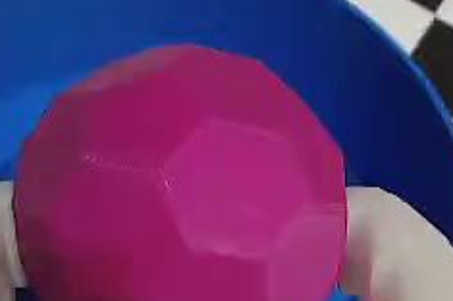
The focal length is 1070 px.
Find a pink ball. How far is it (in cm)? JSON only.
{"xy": [184, 207], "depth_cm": 10.4}
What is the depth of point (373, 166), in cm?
18.2
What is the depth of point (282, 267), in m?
0.107
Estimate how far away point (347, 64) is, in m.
0.174
